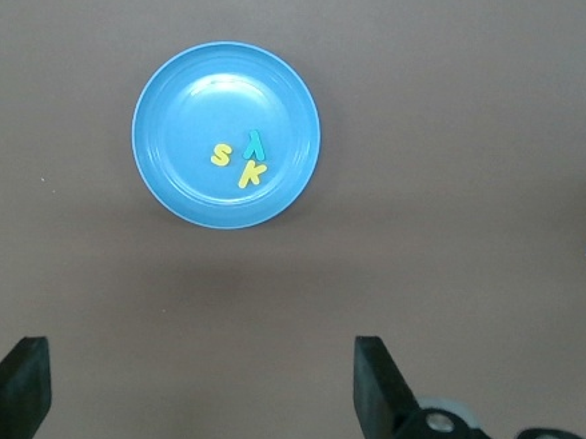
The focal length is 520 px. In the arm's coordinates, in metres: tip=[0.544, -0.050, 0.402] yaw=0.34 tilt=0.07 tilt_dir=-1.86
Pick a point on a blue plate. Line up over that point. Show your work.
Blue plate: pixel (224, 127)
Where the gripper would land: (242, 156)
Gap right in the picture ≈ -0.018 m
Gap up in the picture ≈ 0.032 m
Picture right, in the arm's axes = (cos(yaw), sin(yaw)) = (cos(0.34), sin(0.34)) = (0.943, 0.333)
Picture up, in the arm's axes = (-sin(yaw), cos(yaw)) = (-0.333, 0.943)
Move = gap right * picture right + gap up * picture up = -0.018 * (0.943, 0.333) + 0.032 * (-0.333, 0.943) = (-0.028, 0.024) m
Goal = tip + move = (0.544, -0.050) + (-0.028, 0.024) = (0.516, -0.026) m
Length of the move = sqrt((-0.028)^2 + 0.024^2) = 0.037 m
Lined up before the move (within 0.02 m)? 0.037 >= 0.02, so no
